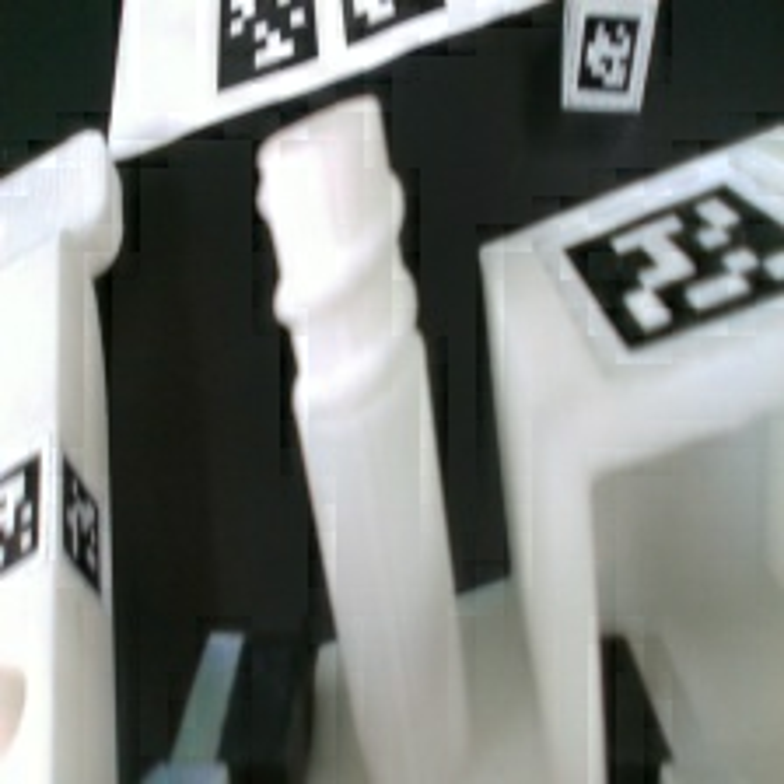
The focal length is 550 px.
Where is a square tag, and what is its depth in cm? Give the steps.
Location: (257, 40)
Opposite edges: (218, 45), (316, 45)
Span in pixels = 316 − 218 = 98 px
True span ≈ 5.0 cm
Distance from the camera = focal length × true span / span in pixels = 550 × 5.0 / 98 = 28.1 cm
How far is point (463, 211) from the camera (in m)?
0.22
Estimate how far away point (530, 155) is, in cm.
22.2
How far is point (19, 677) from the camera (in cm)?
14.3
